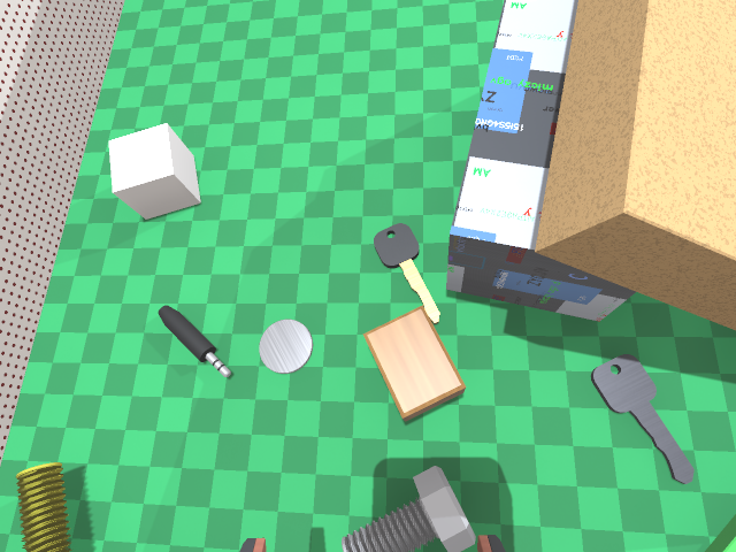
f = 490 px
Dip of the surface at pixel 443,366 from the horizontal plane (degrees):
1
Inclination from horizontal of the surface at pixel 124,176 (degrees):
0
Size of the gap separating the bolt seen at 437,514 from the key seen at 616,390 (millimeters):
70
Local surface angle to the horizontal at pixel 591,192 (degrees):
65
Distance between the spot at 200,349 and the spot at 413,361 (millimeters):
95
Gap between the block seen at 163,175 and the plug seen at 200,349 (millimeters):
51
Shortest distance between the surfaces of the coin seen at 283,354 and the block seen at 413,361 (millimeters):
25
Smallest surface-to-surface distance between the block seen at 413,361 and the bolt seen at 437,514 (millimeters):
20
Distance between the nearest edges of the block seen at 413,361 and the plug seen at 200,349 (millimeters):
62
